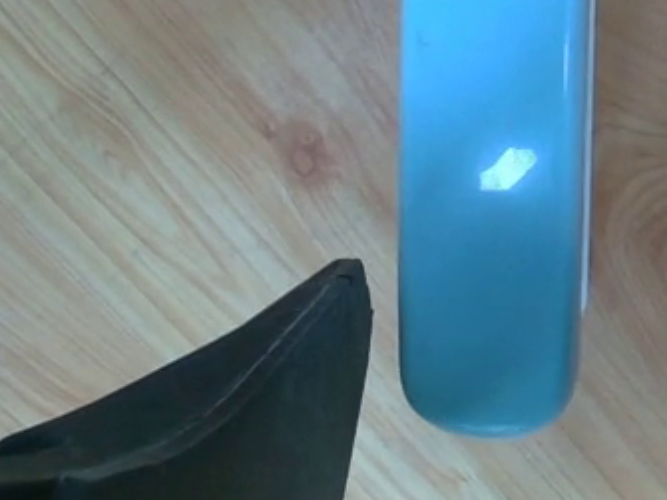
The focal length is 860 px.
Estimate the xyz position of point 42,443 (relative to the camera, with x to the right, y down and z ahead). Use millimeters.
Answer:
(-24, 16, 80)

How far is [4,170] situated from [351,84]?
83 mm

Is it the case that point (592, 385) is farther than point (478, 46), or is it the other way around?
point (592, 385)

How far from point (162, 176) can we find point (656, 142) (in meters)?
0.106

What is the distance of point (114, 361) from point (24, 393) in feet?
0.086

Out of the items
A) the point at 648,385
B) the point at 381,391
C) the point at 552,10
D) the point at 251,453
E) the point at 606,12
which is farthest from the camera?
the point at 381,391

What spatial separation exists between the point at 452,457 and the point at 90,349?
0.088m

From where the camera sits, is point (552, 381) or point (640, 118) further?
point (640, 118)

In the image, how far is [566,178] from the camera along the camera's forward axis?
0.396 feet

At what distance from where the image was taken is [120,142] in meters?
0.197

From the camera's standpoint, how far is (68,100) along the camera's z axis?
197mm

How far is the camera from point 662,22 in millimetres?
153

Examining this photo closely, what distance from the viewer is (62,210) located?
0.207 metres

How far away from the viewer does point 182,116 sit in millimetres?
190

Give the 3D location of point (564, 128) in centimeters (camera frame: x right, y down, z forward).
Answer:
(3.3, -1.7, 11.9)

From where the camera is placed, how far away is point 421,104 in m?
0.122

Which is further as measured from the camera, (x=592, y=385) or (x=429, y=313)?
(x=592, y=385)

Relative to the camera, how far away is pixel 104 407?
93mm

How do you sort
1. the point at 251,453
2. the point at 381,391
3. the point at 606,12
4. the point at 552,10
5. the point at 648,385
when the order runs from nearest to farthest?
the point at 251,453
the point at 552,10
the point at 606,12
the point at 648,385
the point at 381,391

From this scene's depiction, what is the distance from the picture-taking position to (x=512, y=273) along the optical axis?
12.4cm

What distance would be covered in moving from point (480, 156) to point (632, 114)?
0.056 metres

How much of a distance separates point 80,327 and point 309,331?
11.8 cm

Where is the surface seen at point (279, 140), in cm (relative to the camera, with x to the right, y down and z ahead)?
(-1.0, -2.3, 18.5)
